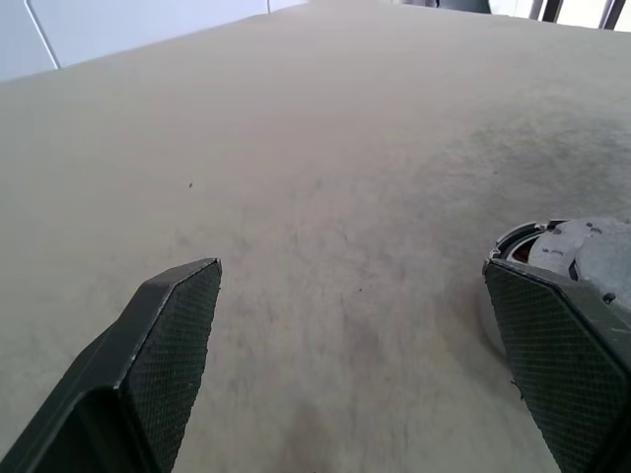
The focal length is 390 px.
<question>From this vantage point, how far off is the surface at (272, 374)?</question>
<answer>18.0 centimetres</answer>
<question>Next: the surface at (595, 456) or the surface at (265, 424), which is closer to the camera?</question>
<answer>The surface at (595, 456)</answer>
<question>How much distance separates the camera from the surface at (366, 343)?</question>
<answer>19.2 centimetres</answer>
<question>Quick one: depth of the surface at (143, 391)?</question>
<answer>6.2 centimetres</answer>
<question>Would you say the surface at (422, 379) or the surface at (164, 332) is farther from the camera?</question>
<answer>The surface at (422, 379)</answer>
